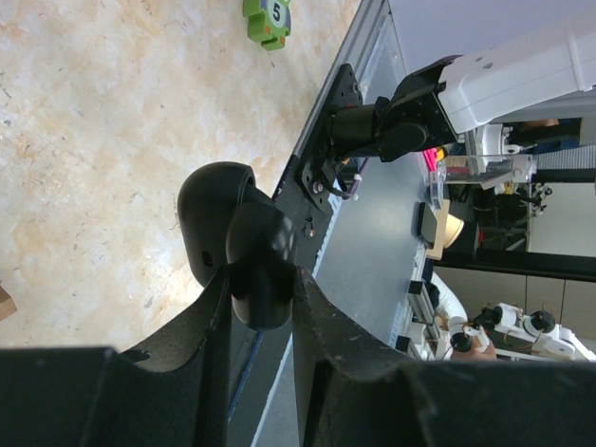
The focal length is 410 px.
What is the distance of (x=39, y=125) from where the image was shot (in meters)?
0.216

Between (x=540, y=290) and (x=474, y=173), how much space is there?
11.797 feet

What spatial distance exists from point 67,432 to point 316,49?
0.515 meters

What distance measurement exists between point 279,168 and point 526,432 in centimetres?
41.1

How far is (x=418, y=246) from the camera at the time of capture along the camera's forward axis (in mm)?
925

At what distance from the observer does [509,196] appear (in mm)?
4555

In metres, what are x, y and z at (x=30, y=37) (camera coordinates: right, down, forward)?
(-0.144, -0.101, 0.209)

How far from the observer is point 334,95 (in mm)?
515

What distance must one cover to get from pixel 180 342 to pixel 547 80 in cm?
40.0

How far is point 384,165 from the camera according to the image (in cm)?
71.1

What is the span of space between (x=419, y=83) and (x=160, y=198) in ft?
0.964

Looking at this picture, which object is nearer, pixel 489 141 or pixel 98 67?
pixel 98 67

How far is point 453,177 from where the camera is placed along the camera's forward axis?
1.079 metres

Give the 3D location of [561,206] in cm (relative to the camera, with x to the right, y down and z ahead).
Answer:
(256.0, -16.6, 419.0)

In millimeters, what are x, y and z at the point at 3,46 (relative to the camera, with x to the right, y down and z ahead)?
(-152, -91, 197)

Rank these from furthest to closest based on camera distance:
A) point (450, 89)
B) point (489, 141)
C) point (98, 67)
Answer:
1. point (489, 141)
2. point (450, 89)
3. point (98, 67)

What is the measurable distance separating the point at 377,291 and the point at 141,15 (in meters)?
0.565

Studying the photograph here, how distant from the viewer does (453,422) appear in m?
0.034

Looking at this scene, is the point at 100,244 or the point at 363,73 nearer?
the point at 100,244

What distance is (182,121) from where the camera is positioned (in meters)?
0.310

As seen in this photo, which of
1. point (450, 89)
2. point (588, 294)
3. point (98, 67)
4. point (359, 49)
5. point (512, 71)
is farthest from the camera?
point (588, 294)

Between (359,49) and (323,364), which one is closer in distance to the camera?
(323,364)

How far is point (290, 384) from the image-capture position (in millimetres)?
467
